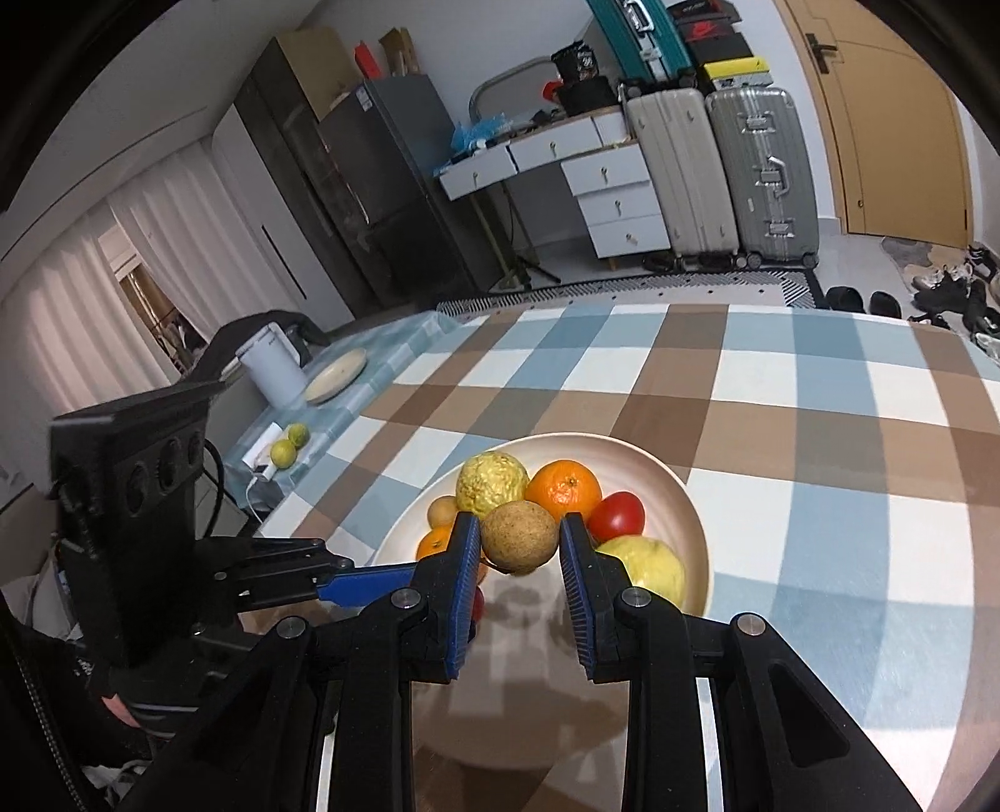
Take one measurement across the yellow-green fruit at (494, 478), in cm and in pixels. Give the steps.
Physical span: about 4.4 cm
Endpoints: (456, 497), (522, 465)
Apparent span = sqrt((522 - 456)^2 + (497 - 465)^2) = 73 px
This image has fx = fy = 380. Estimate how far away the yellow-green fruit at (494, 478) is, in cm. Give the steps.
Distance from the camera = focal length * physical span / apparent span = 380 * 4.4 / 73 = 22.9 cm
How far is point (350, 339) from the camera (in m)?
1.18
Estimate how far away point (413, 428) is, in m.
0.39
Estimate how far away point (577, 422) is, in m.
0.29
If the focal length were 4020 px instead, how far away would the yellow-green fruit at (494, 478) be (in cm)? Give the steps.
Distance from the camera = focal length * physical span / apparent span = 4020 * 4.4 / 73 = 242.3 cm
